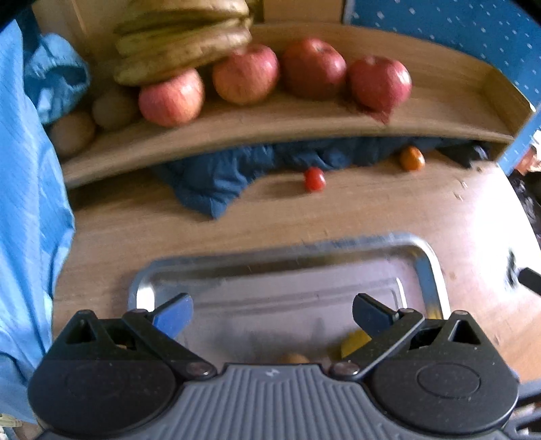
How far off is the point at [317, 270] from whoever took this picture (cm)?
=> 22.8 cm.
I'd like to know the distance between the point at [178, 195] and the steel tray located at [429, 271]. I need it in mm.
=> 275 mm.
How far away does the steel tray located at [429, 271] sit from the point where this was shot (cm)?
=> 21.4 cm.
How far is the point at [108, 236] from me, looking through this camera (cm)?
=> 24.5 cm.
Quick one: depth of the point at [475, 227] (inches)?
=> 9.6 in.
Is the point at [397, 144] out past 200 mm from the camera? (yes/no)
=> Yes.
